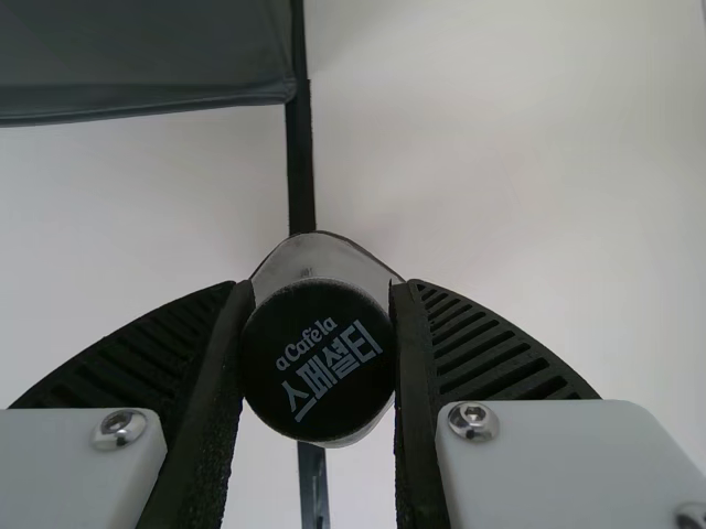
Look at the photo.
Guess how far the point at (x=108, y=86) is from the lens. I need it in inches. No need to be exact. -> 11
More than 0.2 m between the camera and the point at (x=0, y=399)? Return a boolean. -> True
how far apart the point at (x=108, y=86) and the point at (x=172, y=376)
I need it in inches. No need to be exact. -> 11
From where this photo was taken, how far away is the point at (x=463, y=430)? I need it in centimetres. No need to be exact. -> 6
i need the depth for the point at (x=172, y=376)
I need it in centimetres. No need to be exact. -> 8
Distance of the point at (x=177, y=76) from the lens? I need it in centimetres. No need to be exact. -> 27
